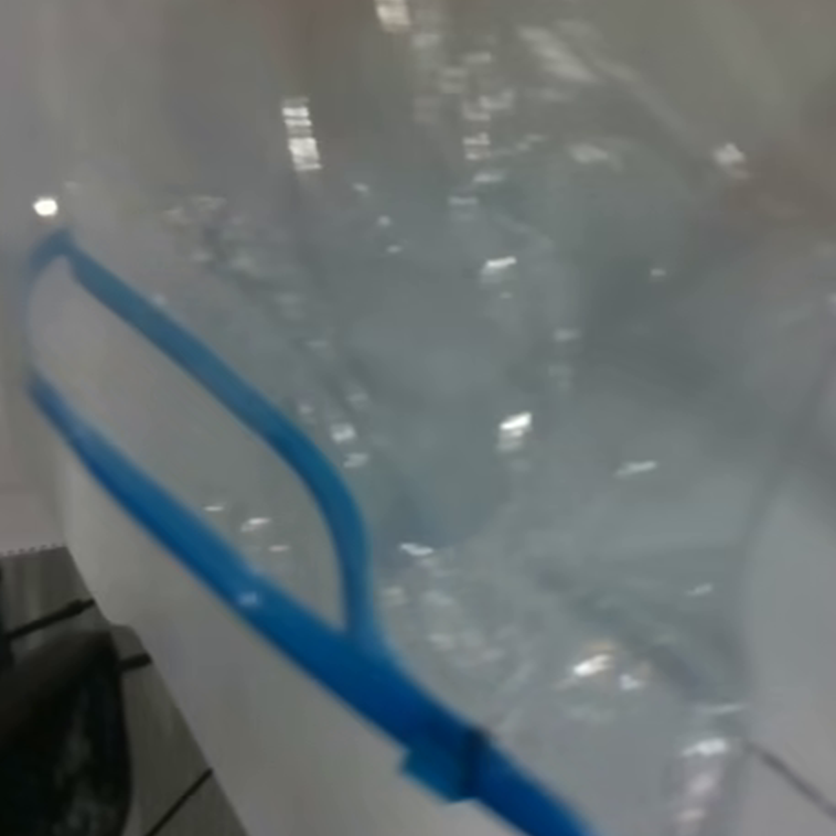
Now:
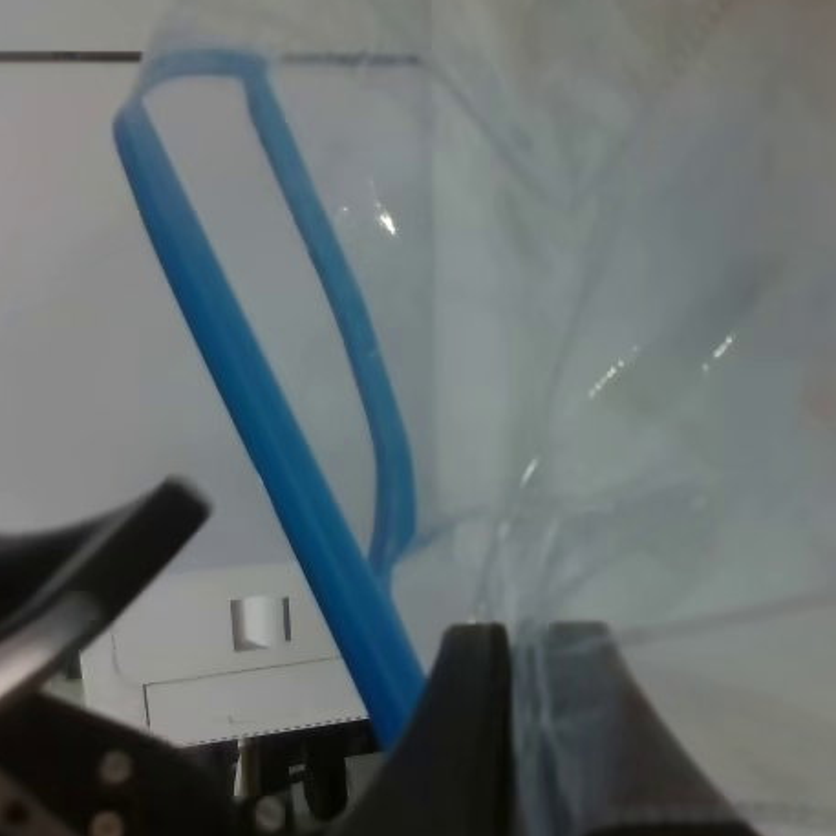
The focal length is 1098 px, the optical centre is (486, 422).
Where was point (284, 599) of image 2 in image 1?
out of view
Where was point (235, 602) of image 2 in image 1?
out of view
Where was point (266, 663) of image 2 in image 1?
out of view
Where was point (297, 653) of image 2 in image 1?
out of view
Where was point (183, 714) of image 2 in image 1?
out of view
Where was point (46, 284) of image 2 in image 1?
out of view
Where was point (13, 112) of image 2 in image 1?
out of view
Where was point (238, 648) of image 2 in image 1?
out of view
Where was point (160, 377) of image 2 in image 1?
out of view
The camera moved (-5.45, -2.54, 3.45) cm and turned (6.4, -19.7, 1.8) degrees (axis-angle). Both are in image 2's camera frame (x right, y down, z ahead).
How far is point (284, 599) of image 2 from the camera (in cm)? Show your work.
Match in image 1: out of view, so can't triangulate
Depth by eye ~ 149.5 cm
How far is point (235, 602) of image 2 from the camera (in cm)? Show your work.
Match in image 1: out of view, so can't triangulate
Depth by eye ~ 148.6 cm
